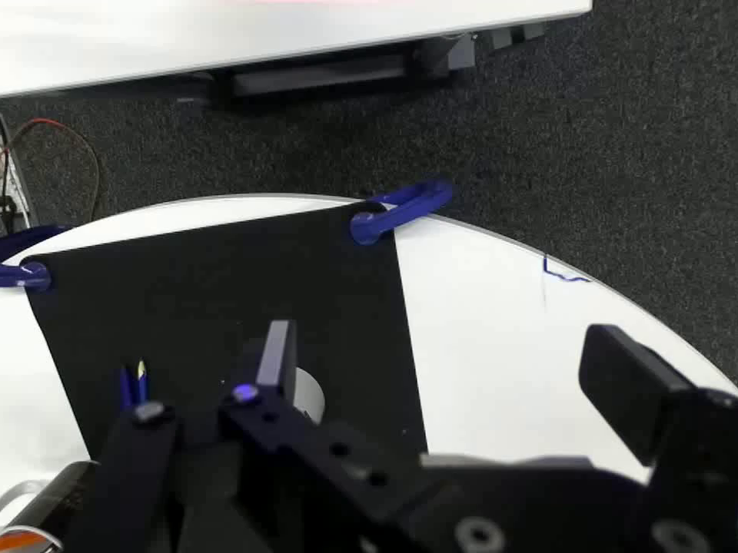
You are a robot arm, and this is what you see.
Distance of the dark mug at 52,499 from the lens? Answer: Relative to the camera, the dark mug at 52,499 sits at a depth of 51.1 cm.
Give the depth of the spot at pixel 589,244 relative to the camera. Answer: Measured from the camera, the spot at pixel 589,244 is 116.6 cm away.
Is the spot at pixel 131,519 less than 20 cm away from where the picture was taken? Answer: yep
